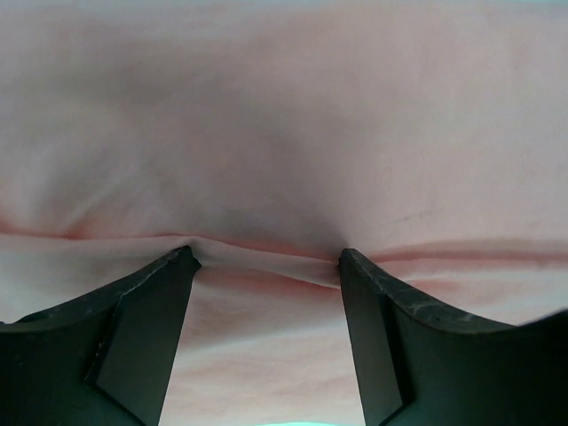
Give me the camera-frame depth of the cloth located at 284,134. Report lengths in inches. 5.1 in
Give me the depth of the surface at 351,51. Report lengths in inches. 4.6 in
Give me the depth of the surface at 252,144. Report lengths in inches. 5.1 in
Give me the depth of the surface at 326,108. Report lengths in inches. 4.9 in
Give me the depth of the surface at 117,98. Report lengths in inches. 4.8 in
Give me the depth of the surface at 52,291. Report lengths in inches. 6.1 in
